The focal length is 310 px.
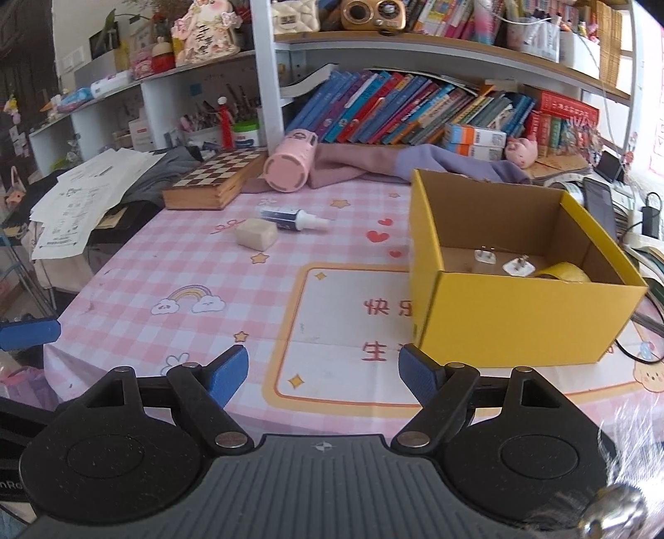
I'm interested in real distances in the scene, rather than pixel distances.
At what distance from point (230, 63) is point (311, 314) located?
0.944 meters

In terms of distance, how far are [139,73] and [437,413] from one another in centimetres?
105.6

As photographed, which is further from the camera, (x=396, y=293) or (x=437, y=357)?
(x=396, y=293)

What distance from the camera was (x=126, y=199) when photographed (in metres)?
0.594

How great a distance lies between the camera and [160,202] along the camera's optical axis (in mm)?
617

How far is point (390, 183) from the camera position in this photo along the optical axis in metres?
0.631

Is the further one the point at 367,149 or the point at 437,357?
the point at 367,149

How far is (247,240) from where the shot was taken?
0.454 meters

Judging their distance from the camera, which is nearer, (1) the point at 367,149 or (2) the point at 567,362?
(2) the point at 567,362

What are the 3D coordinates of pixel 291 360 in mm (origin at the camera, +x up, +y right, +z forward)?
(-84, -31, 303)

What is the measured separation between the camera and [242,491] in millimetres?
42

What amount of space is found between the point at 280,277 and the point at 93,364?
27.5cm

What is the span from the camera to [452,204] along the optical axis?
39.4 centimetres

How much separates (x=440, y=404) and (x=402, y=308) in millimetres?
290

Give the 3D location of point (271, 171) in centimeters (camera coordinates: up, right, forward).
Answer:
(20.7, -9.9, 57.8)

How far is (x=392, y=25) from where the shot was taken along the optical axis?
1.618 ft

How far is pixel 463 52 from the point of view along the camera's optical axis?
0.557 m

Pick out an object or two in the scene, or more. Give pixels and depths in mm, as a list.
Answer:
- white nozzle (311,222): 474 mm
- wooden chess box (216,180): 578 mm
- pink checked tablecloth (165,264): 447 mm
- yellow cardboard box (513,320): 232 mm
- pink cup (289,169): 571 mm
- beige block (256,233): 441 mm
